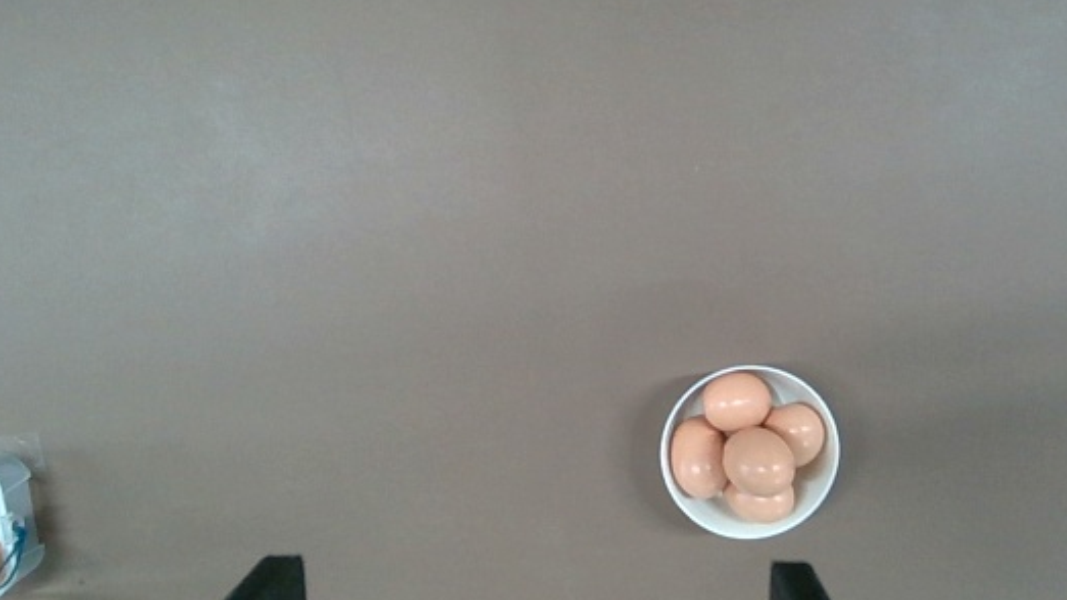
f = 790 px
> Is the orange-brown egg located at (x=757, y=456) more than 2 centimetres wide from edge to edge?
yes
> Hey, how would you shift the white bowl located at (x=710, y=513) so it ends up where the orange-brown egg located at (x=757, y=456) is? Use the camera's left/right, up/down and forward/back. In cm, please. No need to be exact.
right: 2 centimetres, up: 5 centimetres, back: 4 centimetres
